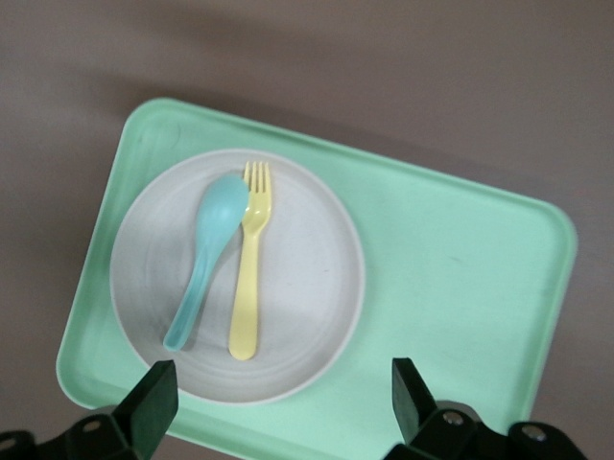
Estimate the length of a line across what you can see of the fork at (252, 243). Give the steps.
Real span: about 15.7 cm
Edge pixels: (242, 360), (260, 162)
Span in the image = sqrt((260 - 242)^2 + (360 - 162)^2) = 199 px
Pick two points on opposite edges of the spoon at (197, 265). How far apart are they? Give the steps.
Real span: about 14.4 cm
Edge pixels: (164, 344), (236, 175)
Span in the image = sqrt((236 - 164)^2 + (344 - 175)^2) = 184 px
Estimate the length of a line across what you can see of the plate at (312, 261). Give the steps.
Real span: about 19.8 cm
Edge pixels: (136, 198), (340, 352)
Span in the image = sqrt((340 - 136)^2 + (352 - 198)^2) = 256 px
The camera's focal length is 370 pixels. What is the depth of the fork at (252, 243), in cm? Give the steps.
Depth = focal length * real span / span in the image = 370 * 15.7 / 199 = 29.2 cm
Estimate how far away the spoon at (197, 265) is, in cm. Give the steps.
Depth = focal length * real span / span in the image = 370 * 14.4 / 184 = 29.0 cm
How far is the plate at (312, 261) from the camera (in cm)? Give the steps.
Depth = focal length * real span / span in the image = 370 * 19.8 / 256 = 28.6 cm
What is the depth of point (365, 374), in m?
0.302
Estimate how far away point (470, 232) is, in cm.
30.0
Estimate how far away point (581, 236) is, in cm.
29.8
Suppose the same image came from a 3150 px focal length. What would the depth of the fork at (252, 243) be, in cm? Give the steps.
Depth = focal length * real span / span in the image = 3150 * 15.7 / 199 = 248.5 cm
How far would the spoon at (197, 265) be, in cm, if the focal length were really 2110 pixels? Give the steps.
Depth = focal length * real span / span in the image = 2110 * 14.4 / 184 = 165.1 cm
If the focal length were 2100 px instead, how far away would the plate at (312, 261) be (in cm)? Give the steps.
Depth = focal length * real span / span in the image = 2100 * 19.8 / 256 = 162.4 cm
